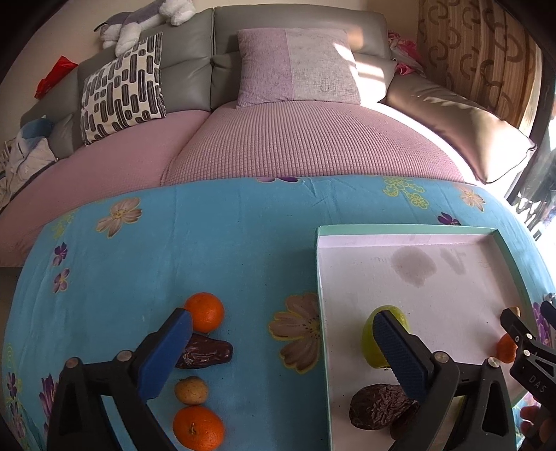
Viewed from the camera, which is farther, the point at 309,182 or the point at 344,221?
the point at 309,182

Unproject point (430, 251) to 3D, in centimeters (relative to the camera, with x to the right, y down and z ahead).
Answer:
(18.3, 2.6, 21.3)

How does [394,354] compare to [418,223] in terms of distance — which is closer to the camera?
[394,354]

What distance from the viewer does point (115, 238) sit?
0.784 feet

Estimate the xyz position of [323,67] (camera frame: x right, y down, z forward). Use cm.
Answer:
(13.5, -49.2, 52.7)

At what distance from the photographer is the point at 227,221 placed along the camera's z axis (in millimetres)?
252

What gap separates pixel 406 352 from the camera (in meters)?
0.068

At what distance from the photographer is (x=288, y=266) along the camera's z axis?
0.212 meters

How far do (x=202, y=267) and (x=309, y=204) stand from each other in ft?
0.483

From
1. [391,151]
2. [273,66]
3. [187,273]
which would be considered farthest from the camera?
[273,66]

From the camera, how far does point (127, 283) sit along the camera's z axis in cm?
19.5

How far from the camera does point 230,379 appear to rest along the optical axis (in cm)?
13.8

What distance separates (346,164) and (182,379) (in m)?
0.384

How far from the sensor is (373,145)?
1.262 feet

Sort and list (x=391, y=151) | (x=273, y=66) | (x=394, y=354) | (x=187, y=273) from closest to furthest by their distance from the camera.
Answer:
1. (x=394, y=354)
2. (x=187, y=273)
3. (x=391, y=151)
4. (x=273, y=66)

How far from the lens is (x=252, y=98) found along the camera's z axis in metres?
0.563

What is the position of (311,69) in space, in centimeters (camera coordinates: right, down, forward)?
(9.8, -47.7, 52.8)

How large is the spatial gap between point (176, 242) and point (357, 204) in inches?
8.97

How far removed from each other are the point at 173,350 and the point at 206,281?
0.409ft

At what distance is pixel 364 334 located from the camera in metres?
0.142

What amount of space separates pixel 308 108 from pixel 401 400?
0.605 metres

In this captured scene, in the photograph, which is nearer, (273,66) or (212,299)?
(212,299)

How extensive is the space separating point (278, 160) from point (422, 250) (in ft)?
0.861
